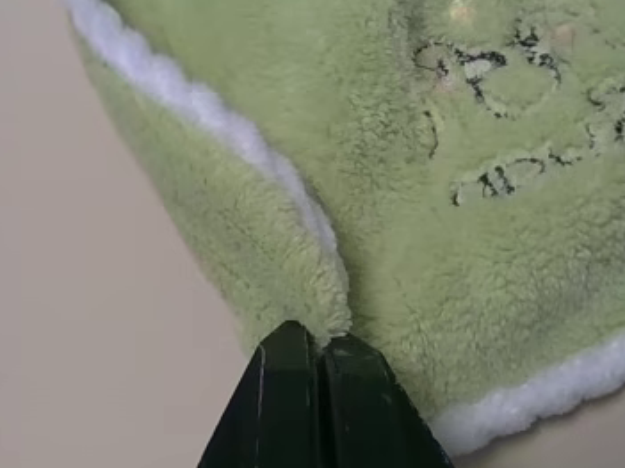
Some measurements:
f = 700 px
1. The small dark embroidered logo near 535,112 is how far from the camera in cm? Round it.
14
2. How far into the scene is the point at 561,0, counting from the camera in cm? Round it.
14
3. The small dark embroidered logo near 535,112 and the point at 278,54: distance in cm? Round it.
5
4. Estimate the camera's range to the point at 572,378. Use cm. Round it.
13
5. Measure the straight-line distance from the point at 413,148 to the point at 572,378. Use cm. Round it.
5
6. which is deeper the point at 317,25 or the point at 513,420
point at 317,25
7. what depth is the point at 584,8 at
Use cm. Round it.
14
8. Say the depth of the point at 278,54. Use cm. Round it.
15
